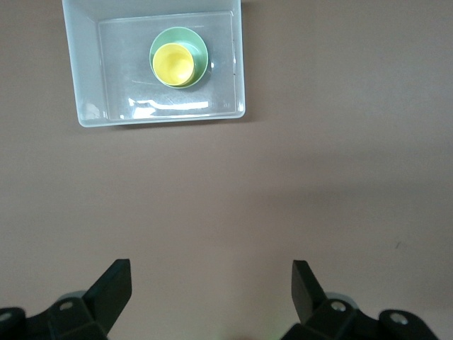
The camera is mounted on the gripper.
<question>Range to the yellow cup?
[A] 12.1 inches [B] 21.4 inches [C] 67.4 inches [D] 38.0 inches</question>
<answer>B</answer>
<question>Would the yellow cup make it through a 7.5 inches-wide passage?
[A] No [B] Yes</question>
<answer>B</answer>
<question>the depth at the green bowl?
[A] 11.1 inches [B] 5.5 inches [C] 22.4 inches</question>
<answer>C</answer>
